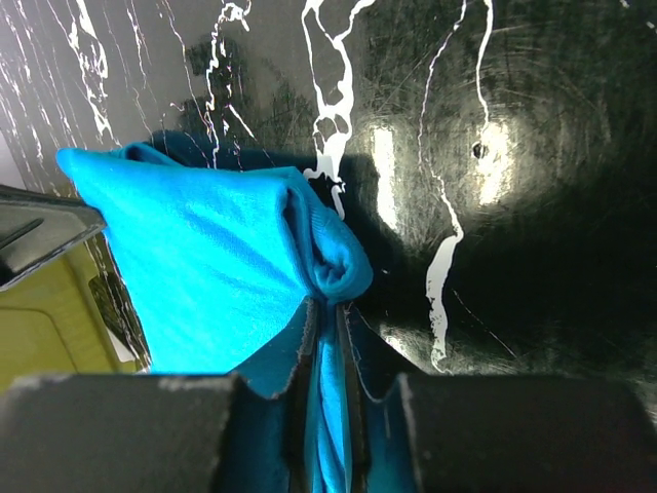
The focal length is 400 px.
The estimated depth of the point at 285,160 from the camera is 14.5 centimeters.
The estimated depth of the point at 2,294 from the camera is 41.0 centimeters.
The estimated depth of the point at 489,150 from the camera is 9.2 centimeters.
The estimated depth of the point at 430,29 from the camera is 9.0 centimeters.
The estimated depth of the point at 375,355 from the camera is 8.8 centimeters.
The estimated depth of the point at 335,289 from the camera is 12.9 centimeters.
